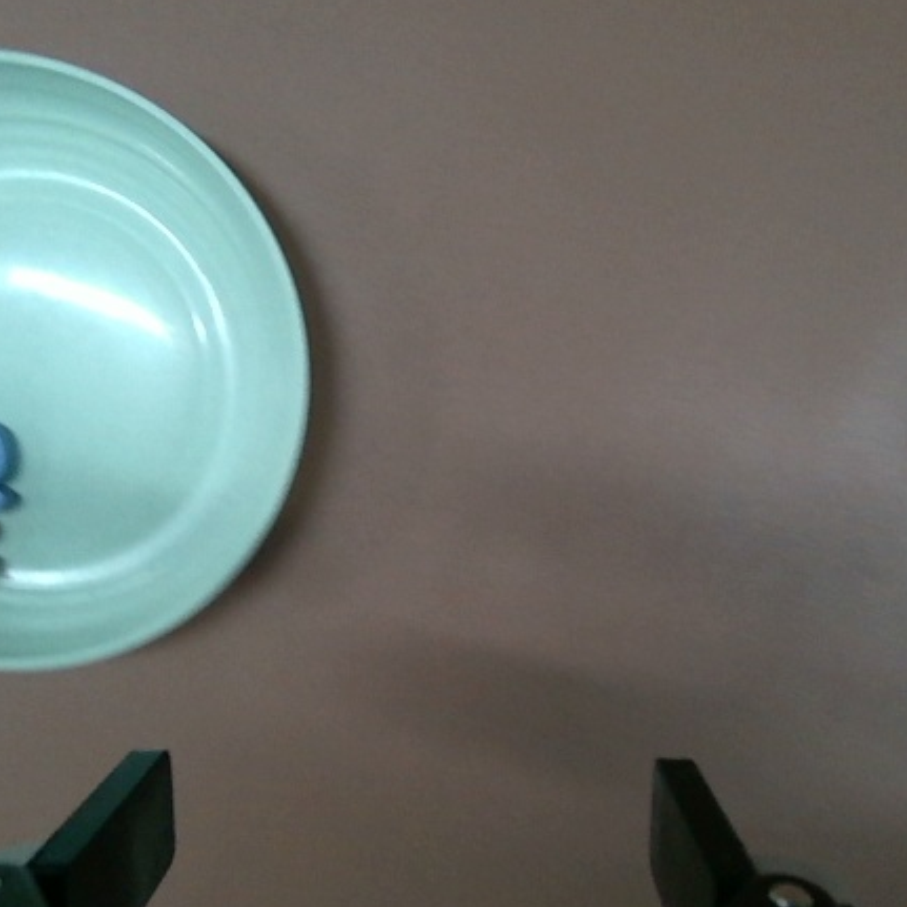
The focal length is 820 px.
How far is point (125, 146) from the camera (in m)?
0.27
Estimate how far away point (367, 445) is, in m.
0.30
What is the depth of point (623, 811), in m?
0.32
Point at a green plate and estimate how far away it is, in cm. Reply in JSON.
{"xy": [22, 249], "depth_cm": 27.8}
